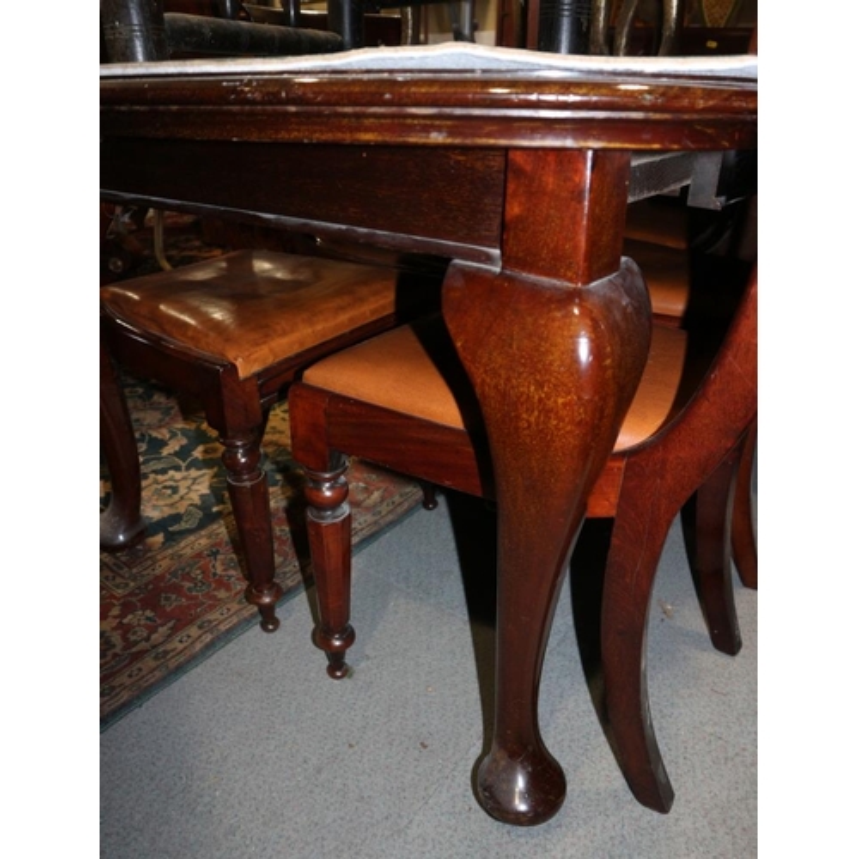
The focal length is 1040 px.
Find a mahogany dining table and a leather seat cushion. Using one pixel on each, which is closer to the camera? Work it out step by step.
Mahogany dining table: at (499, 239), depth ≈ 90.4 cm
Leather seat cushion: at (433, 401), depth ≈ 112.0 cm
Depths: 90.4 < 112.0
Answer: mahogany dining table
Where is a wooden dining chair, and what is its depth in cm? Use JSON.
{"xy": [634, 487], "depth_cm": 105.8}
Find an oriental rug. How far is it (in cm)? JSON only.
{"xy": [203, 543], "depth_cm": 173.4}
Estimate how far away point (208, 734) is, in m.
1.334
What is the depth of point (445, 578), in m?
1.646
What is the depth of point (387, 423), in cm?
116.6
